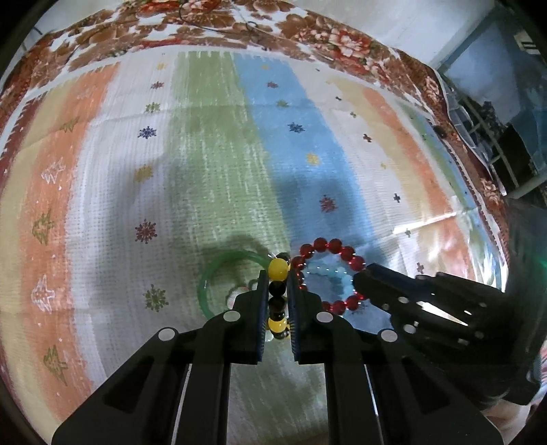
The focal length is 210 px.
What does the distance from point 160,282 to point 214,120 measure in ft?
0.637

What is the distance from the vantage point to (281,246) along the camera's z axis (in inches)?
7.81

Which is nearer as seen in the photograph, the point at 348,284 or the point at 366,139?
the point at 348,284

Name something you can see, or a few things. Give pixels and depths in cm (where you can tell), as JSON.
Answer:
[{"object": "bangle", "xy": [219, 270]}, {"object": "red bracelet", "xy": [328, 270]}, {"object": "striped cloth", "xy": [212, 164], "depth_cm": 20.4}, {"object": "yellow-and-dark bead bracelet", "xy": [278, 297]}]

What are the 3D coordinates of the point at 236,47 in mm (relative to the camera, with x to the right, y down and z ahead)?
(-88, -388, 327)

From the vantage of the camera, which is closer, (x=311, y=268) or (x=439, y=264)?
(x=311, y=268)

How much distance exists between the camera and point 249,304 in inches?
3.53

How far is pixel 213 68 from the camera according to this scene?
0.892 ft

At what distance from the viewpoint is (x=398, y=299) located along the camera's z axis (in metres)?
0.118

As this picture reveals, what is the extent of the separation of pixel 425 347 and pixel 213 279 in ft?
0.535

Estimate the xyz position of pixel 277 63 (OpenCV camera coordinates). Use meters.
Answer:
(0.000, -0.337, 0.341)

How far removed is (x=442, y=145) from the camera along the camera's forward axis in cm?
54.5

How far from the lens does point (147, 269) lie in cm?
15.0

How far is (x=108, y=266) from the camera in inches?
5.36

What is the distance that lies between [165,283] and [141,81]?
11.89 inches

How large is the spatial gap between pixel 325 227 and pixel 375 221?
0.269 ft

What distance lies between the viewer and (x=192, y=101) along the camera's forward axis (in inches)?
9.06

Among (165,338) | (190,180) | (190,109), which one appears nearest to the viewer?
(165,338)
